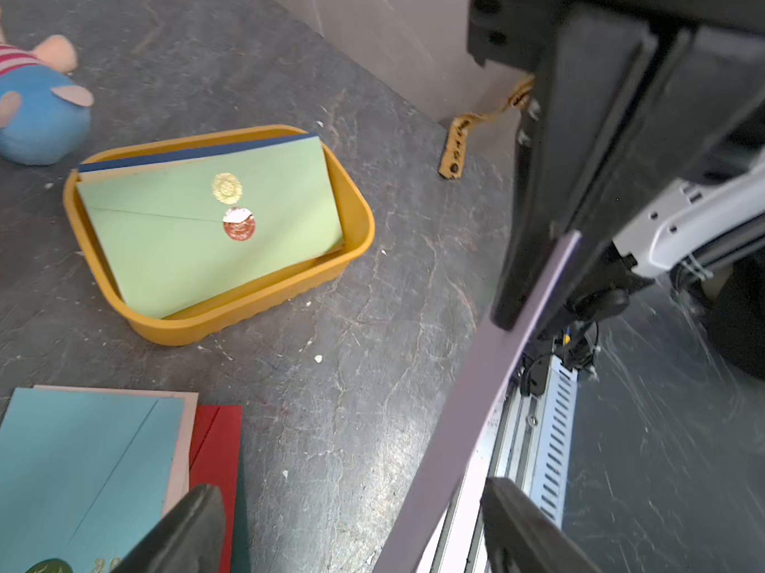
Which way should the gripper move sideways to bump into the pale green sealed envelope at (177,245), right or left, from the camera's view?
Left

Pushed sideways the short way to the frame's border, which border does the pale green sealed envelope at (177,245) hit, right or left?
Left

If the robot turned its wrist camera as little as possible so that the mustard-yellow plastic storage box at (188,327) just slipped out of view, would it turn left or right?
Right

